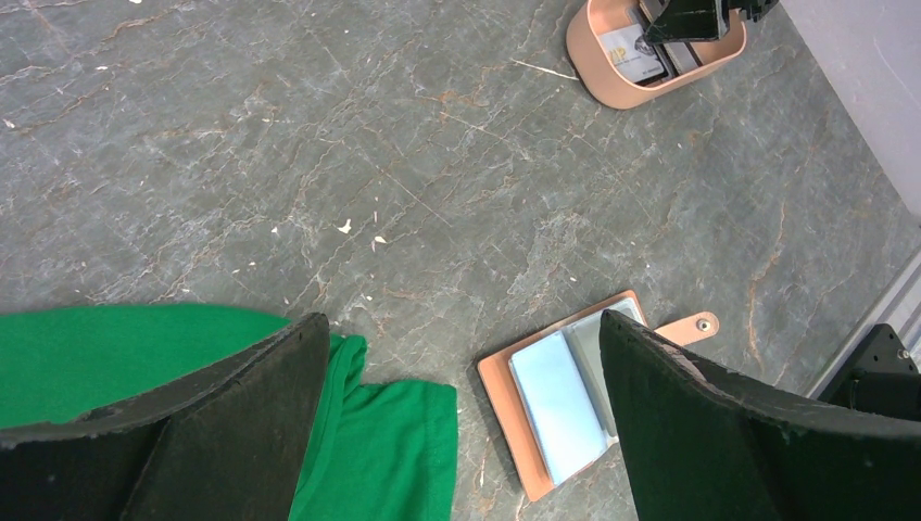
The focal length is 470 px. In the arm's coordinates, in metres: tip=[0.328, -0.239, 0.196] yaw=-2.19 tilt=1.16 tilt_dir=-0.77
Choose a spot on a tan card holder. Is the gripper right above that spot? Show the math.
Tan card holder: pixel (695, 328)
Where the gripper would land: (377, 354)
Offset right in the picture ≈ 0.264 m
Offset up in the picture ≈ 0.022 m
Picture right, in the arm's axes = (cos(yaw), sin(yaw)) = (cos(-2.19), sin(-2.19)) = (-0.580, -0.814)
Picture up, in the arm's axes = (-sin(yaw), cos(yaw)) = (0.814, -0.580)
Move = offset right · picture right + offset up · picture up = 0.264 · (-0.580, -0.814) + 0.022 · (0.814, -0.580) = (-0.135, -0.228) m
Goal = tip + move = (0.328, -0.239) + (-0.135, -0.228) = (0.193, -0.467) m
Distance to move = √((-0.135)² + (-0.228)²) = 0.265 m
Lined up (within 0.02 m)? 0.265 ≥ 0.02, so no
